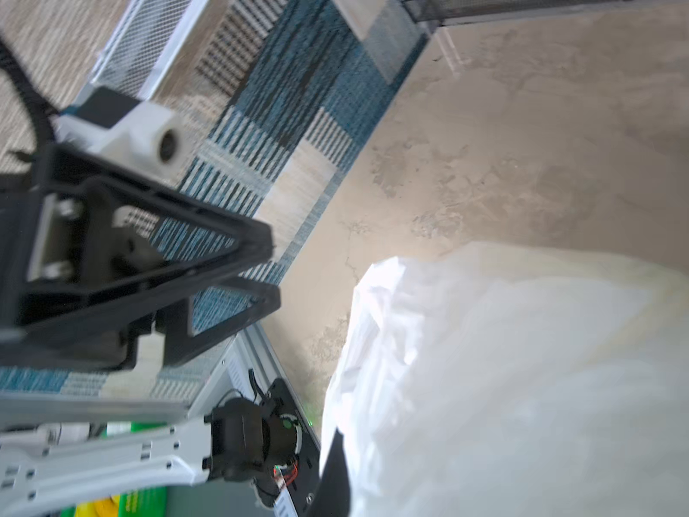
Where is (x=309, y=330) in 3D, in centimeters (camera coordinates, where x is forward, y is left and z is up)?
(55.1, 6.4, -12.6)

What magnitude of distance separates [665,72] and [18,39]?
777mm

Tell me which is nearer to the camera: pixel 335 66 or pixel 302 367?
pixel 302 367

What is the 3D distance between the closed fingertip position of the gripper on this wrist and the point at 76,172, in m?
0.122

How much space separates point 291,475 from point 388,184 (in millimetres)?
481

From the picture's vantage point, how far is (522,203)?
0.371 meters

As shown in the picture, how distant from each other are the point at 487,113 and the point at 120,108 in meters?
0.477

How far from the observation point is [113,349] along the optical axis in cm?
12.6

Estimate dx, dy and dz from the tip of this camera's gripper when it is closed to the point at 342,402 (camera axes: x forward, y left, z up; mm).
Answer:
(180, 7, -77)

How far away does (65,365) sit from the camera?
0.111 m

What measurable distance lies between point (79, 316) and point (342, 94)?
24.80 inches

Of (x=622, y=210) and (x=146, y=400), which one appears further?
(x=146, y=400)

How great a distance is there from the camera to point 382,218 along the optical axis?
0.525 meters

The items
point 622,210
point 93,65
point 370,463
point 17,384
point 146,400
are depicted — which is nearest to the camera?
point 370,463

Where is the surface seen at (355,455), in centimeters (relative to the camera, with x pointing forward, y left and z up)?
(23.6, -1.0, -14.9)

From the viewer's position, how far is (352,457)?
0.237 m

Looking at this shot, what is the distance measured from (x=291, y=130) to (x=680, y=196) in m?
0.577

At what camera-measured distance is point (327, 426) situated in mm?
303

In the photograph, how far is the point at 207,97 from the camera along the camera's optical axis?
0.500 metres

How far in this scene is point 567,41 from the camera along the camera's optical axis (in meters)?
0.406

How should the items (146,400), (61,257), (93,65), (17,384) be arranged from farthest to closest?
(146,400) → (17,384) → (93,65) → (61,257)

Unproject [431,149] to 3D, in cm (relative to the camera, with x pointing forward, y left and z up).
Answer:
(50.3, -15.5, 18.0)

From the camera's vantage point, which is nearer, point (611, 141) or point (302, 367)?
point (611, 141)

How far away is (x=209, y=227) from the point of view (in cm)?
11.8

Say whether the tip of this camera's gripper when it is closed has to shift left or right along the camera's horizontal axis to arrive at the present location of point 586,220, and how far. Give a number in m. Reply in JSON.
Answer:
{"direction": "right", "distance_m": 0.273}

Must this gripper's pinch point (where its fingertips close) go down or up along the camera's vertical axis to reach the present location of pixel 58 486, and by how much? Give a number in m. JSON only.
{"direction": "down", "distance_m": 0.158}

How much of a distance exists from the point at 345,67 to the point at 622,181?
506mm
